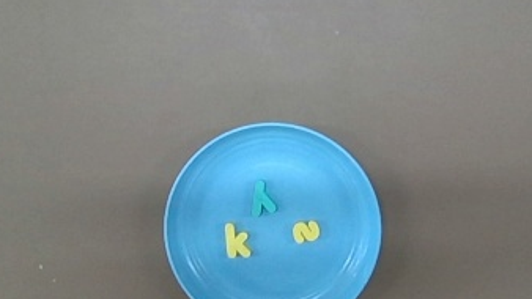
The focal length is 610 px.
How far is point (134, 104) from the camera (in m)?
0.58
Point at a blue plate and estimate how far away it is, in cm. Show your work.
Location: (287, 288)
Edge pixels: (164, 229), (380, 229)
Apparent size = 380 - 164 = 216 px
Physical size ≈ 19.8 cm
Distance = focal length × physical size / apparent size = 610 × 19.8 / 216 = 55.9 cm
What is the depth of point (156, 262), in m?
0.58
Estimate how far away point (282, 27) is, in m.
0.57
